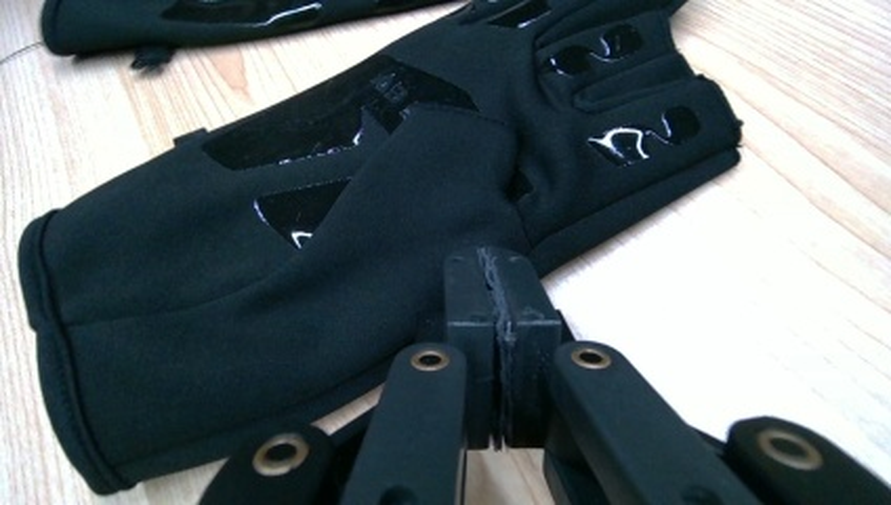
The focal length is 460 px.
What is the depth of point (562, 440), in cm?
7.0
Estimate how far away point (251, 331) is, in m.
0.096
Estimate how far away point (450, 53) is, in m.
0.144
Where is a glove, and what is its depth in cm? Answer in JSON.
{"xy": [234, 278], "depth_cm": 10.3}
